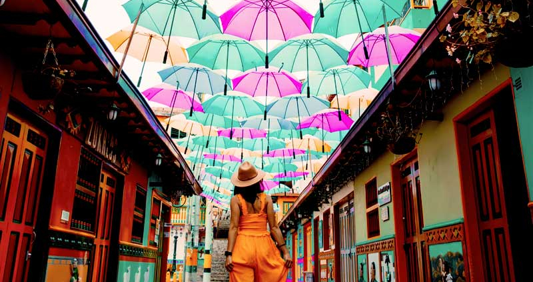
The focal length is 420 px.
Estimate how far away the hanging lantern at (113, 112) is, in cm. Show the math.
Opposite edges: (115, 103), (109, 120)
Real span ≈ 25.0 cm
Span in the image = √((115 - 109)² + (120 - 103)²) = 18 px
Distance = focal length × real span / span in the image = 420 × 25.0 / 18 = 583.3 cm
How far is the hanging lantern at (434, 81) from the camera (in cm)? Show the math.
Opposite edges: (431, 70), (438, 90)
Real span ≈ 22.6 cm
Span in the image = √((438 - 431)² + (90 - 70)²) = 21 px
Distance = focal length × real span / span in the image = 420 × 22.6 / 21 = 452.0 cm
